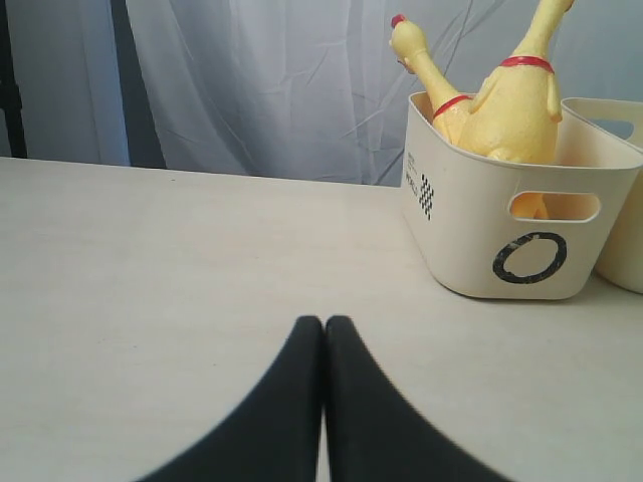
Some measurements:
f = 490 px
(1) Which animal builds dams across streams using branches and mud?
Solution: Beavers build dams across streams using branches and mud.
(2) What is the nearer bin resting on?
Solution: The nearer bin is resting on the pale tabletop.
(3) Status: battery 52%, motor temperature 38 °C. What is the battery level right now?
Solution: The battery is at 52%.
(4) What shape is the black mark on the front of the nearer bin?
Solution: It is an oval ring.
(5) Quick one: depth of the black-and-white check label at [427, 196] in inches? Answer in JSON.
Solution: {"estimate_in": 20.3}
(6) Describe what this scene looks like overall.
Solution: A pale, mostly bare tabletop fills much of the view, with cream bins at the right and yellow rubber chickens sticking out of the nearer one. Grey plastic-like sheeting hangs behind the table. The dark tips of a gripper reach in from the bottom edge.
